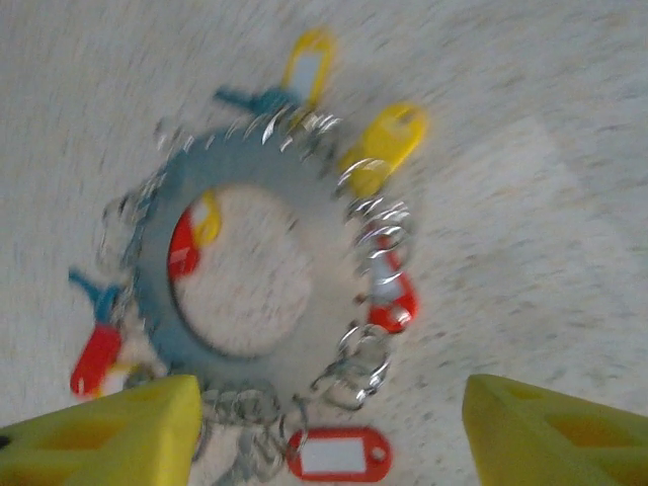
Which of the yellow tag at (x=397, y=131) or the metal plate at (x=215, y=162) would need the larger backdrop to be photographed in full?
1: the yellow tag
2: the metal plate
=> 2
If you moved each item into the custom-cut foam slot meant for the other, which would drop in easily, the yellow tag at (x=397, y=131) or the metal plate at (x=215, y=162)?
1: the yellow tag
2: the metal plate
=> 1
